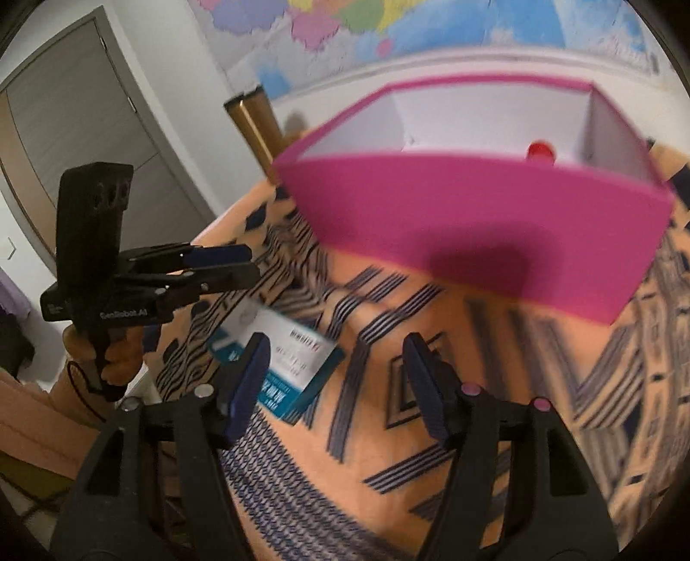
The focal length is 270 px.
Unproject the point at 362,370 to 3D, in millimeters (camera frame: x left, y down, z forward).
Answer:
(-19, 66, 167)

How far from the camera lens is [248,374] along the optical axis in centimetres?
7.8

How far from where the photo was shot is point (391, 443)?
0.411 feet

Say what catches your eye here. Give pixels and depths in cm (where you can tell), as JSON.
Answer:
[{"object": "red cap", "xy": [541, 152], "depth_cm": 19.4}, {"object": "grey door", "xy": [86, 129]}, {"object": "carton", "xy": [284, 362], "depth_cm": 17.3}]

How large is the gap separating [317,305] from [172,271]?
13.3 cm

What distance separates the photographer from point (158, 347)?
0.893 ft

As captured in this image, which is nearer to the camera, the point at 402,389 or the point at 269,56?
the point at 402,389

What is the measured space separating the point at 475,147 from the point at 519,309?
25.7 cm

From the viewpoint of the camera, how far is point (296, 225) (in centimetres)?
33.9

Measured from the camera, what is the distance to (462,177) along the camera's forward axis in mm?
118

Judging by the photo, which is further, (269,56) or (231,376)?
(269,56)

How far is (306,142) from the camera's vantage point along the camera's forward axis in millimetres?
243

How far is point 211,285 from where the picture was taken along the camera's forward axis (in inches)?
6.29

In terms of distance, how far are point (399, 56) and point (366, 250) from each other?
12.62 inches

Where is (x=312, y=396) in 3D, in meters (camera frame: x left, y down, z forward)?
(0.015, 0.084, 0.162)

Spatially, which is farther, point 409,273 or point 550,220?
point 409,273

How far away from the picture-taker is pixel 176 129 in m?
1.045

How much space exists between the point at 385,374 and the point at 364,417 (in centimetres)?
3.1
